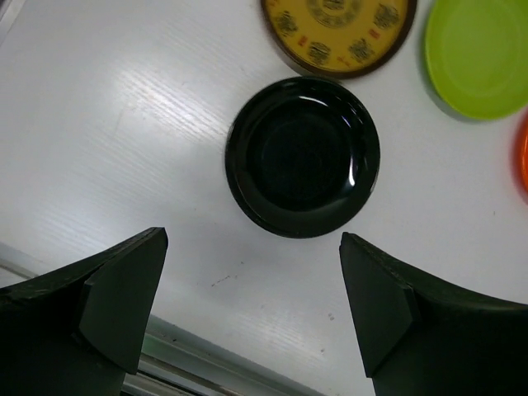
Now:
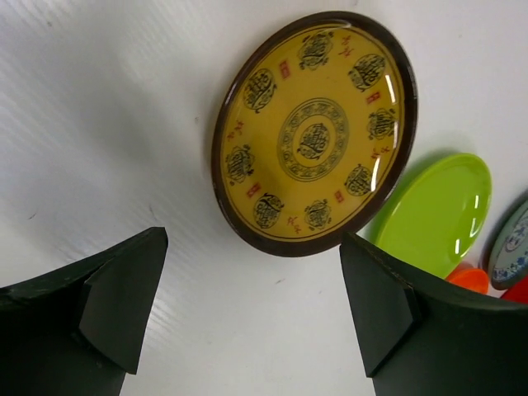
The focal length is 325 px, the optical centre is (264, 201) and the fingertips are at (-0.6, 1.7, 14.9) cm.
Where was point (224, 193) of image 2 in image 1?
[281, 40]
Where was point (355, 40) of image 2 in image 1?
out of view
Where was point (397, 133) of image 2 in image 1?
out of view
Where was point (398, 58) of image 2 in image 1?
out of view
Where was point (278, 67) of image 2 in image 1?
out of view
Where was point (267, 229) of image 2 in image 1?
[323, 65]
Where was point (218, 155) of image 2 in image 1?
[268, 17]
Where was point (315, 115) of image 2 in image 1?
out of view
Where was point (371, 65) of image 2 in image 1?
out of view
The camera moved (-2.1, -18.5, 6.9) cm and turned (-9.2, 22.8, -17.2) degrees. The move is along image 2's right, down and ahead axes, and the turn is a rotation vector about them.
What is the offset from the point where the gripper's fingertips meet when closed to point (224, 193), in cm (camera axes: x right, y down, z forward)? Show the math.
Match in image 1: (281, 40)
Lens distortion: small
With the camera's turn undone = (281, 40) rotated by (9.2, -22.8, 17.2) degrees = (208, -44)
Parallax in y = -44 − 193 = -237 px
Pixels from centre = -44 − 201 = -245 px
Depth = (focal length × move down − pixels from centre × move ahead) / parallax = (325 × (-18.5) − (-245) × 6.9) / (-237) = (-6012.5 − (-1690.5)) / (-237) = -4322 / (-237) = 18.2 cm
Right of the camera = (x − centre x) × depth / focal length = (224 − 264) × 18.2 / 325 = -2.2 cm
Down from the camera = (y − centre y) × depth / focal length = (193 − 201) × 18.2 / 325 = -0.4 cm
Offset = (right, down, depth) − fingertips = (-2.2, -0.4, 18.2) − (-0.6, 1.7, 14.9) = (-1.6, -2.1, 3.3) cm
Would the fingertips close on that exact spot? no
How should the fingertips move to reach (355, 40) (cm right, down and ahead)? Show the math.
Match in image 1: out of view, so can't triangulate
Estimated depth ≈ 18.3 cm
Right of the camera ≈ 5.2 cm
Down from the camera ≈ -9.2 cm
Offset = (right, down, depth) − fingertips = (5.2, -9.2, 18.3) − (-0.6, 1.7, 14.9) = (5.8, -10.9, 3.4) cm
Would the fingertips close on that exact spot? no
